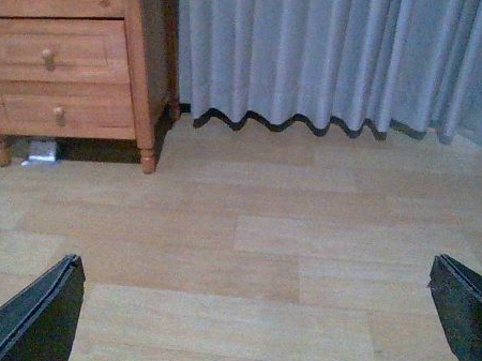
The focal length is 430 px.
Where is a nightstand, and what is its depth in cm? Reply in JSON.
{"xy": [68, 44], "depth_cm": 93.9}
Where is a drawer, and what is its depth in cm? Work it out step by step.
Position in the image: (16, 49)
Endpoints: (47, 80), (48, 19)
Apparent size = √((48 - 47)² + (80 - 19)²) = 61 px
True size ≈ 13.7 cm
Distance = focal length × true size / apparent size = 430 × 13.7 / 61 = 96.6 cm
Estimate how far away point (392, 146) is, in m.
1.267
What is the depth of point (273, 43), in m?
1.196
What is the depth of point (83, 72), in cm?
96.8
